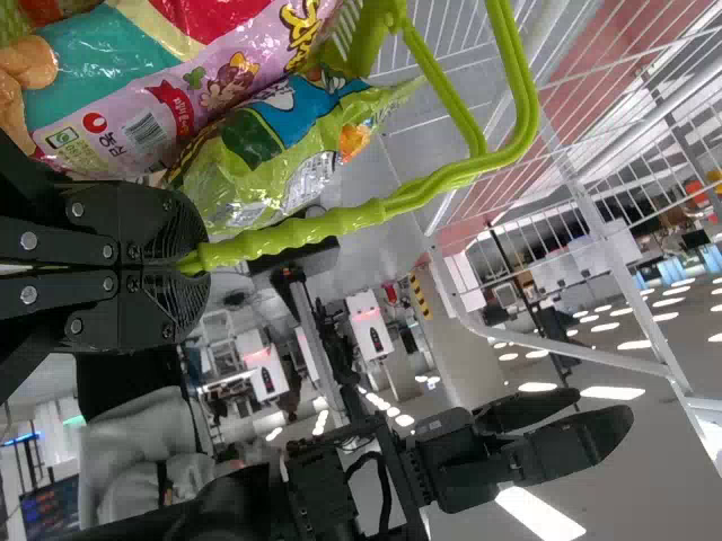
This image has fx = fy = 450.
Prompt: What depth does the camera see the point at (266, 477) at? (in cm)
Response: Close to 35.5 centimetres.

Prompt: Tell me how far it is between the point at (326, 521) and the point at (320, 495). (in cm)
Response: My estimate is 1.9 centimetres.

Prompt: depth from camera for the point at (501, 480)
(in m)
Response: Roughly 0.299 metres.

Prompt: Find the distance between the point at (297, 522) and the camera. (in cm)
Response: Maybe 33.5 centimetres.

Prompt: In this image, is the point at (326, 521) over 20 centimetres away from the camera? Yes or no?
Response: Yes

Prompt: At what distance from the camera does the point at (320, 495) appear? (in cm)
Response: Around 34.3 centimetres.

